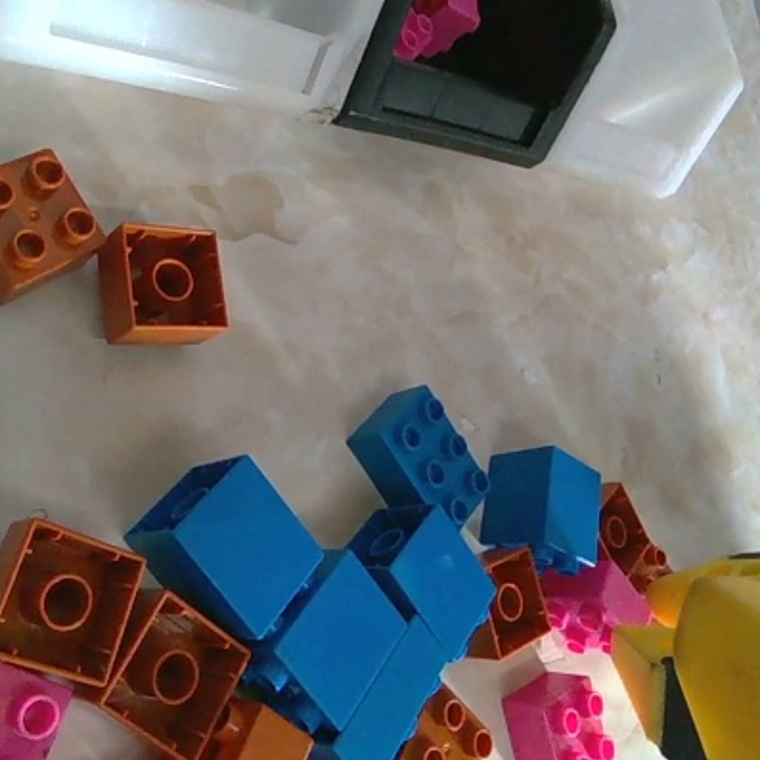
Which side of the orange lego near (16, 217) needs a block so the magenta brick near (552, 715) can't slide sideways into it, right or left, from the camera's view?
right
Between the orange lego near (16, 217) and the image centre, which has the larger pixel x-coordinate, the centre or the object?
the centre
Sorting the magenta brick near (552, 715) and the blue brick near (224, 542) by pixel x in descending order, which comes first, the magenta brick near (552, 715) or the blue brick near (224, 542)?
the magenta brick
